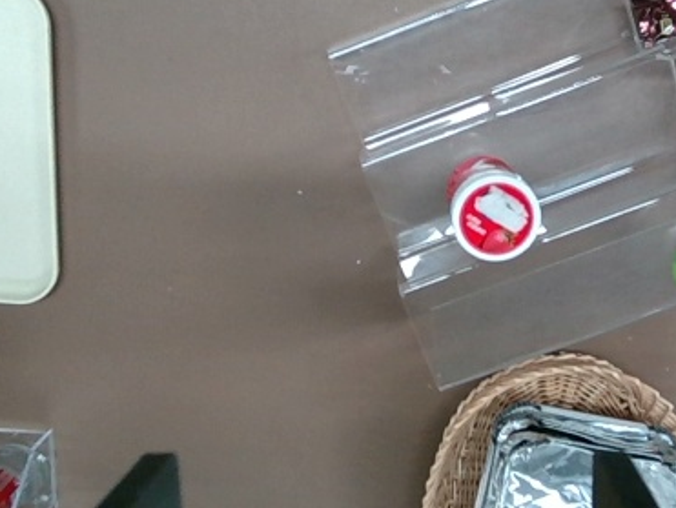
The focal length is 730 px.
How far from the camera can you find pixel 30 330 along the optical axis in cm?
66.2

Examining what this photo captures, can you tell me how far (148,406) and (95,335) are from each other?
7.7 cm

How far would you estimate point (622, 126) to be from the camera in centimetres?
55.2

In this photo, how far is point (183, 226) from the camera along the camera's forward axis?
619 millimetres

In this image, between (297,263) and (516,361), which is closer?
(516,361)

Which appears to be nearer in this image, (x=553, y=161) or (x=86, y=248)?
(x=553, y=161)

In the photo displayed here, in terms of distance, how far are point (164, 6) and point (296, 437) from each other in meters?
0.379

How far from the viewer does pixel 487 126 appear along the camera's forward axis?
1.825ft

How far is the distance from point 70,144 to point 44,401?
231 millimetres

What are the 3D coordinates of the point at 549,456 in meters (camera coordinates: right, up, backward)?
(0.165, -0.159, -0.560)

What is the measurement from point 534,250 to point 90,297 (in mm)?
373

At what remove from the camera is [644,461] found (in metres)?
0.553

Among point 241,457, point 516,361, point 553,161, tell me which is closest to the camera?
point 516,361

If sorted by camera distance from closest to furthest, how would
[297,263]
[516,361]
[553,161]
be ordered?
[516,361], [553,161], [297,263]

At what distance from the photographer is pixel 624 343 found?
607mm

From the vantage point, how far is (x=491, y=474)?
0.571 meters

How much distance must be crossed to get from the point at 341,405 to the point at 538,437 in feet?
0.585

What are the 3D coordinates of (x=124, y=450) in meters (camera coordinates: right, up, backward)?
(-0.185, -0.173, -0.688)

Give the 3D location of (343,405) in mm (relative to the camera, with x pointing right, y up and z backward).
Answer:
(6, -133, -652)

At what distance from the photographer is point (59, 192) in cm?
62.0

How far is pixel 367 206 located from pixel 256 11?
17.5 cm

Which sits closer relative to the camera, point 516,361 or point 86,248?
point 516,361

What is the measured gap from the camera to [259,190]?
1.979 ft
